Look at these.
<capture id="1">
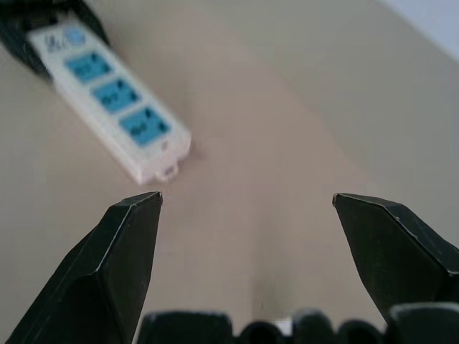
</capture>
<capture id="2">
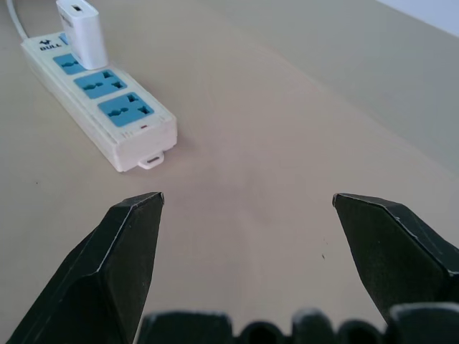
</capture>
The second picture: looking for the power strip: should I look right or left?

left

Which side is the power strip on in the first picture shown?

left

